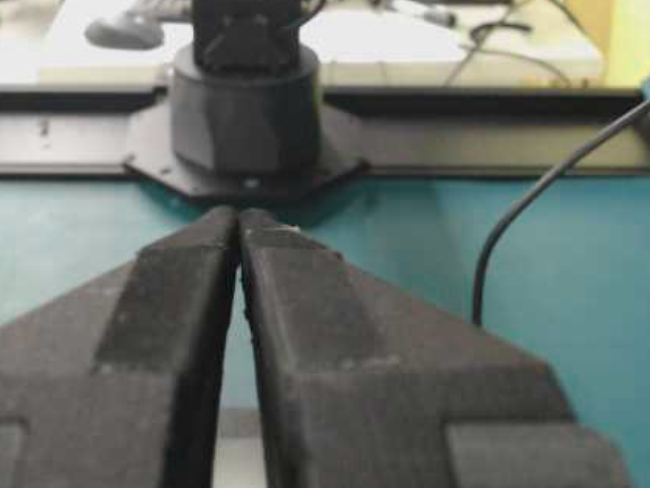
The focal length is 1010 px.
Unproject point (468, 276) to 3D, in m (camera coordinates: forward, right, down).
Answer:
(0.665, 0.093, 0.021)

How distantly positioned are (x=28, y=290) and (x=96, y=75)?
0.43 m

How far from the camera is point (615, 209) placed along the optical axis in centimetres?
77.1

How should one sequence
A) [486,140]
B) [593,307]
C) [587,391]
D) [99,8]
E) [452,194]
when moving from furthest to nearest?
[99,8]
[486,140]
[452,194]
[593,307]
[587,391]

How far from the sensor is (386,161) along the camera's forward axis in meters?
0.80

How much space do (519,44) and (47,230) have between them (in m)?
0.63

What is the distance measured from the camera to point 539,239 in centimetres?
72.4

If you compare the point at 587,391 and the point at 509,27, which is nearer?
the point at 587,391

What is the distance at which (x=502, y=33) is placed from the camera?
44.99 inches

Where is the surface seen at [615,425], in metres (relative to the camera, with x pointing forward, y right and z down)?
(0.560, 0.157, 0.098)

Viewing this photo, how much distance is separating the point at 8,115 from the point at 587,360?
518 mm

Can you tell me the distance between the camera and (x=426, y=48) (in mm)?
1086

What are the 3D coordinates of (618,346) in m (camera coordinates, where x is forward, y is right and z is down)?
(0.621, 0.176, 0.061)

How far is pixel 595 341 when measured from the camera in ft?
2.05

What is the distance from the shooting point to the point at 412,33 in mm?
1121

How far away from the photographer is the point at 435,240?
2.298 ft

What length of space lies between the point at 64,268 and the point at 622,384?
351 mm

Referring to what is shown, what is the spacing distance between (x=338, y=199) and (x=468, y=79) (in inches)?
13.64

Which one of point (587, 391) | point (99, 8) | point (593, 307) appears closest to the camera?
point (587, 391)

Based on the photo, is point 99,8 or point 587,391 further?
point 99,8

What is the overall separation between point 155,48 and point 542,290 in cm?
55.3

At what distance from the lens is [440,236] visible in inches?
27.84
